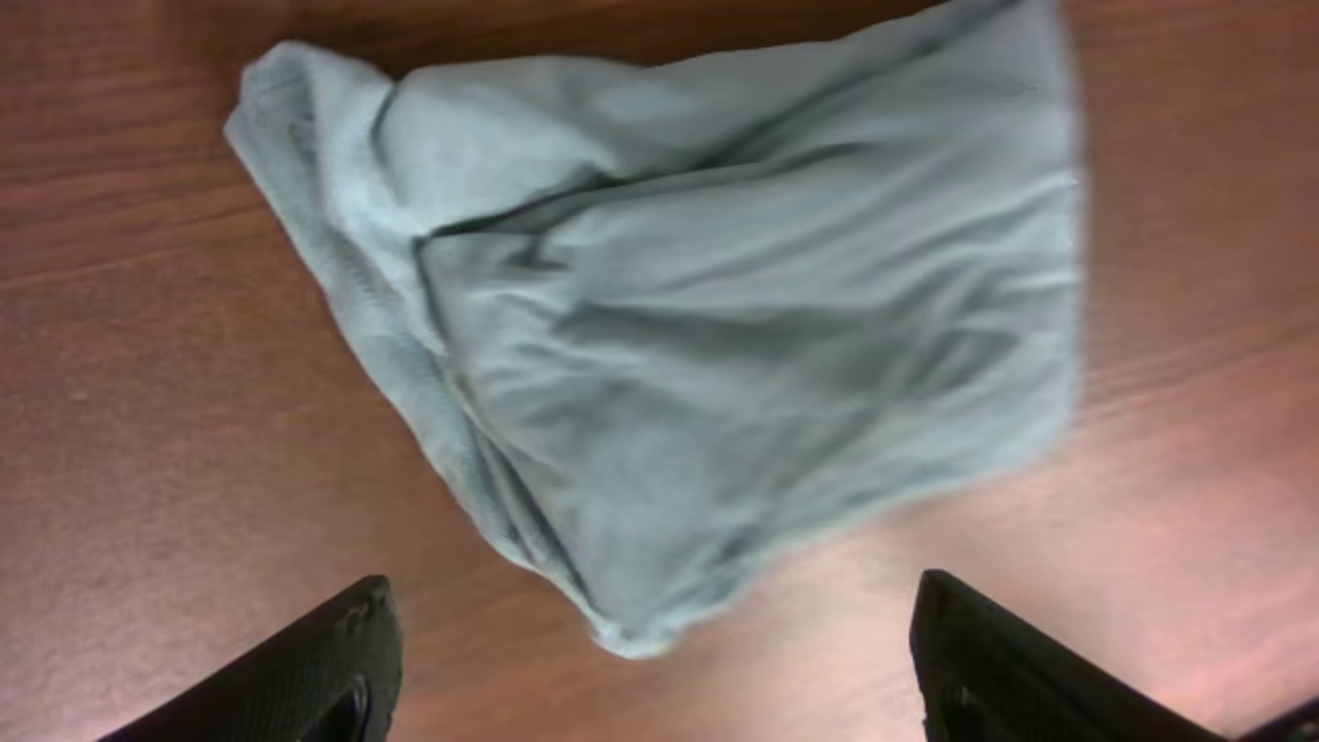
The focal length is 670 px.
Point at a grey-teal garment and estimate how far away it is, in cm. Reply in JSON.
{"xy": [697, 275], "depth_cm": 18.5}
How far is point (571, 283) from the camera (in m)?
0.179
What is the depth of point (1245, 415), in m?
0.346
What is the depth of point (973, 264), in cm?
20.9
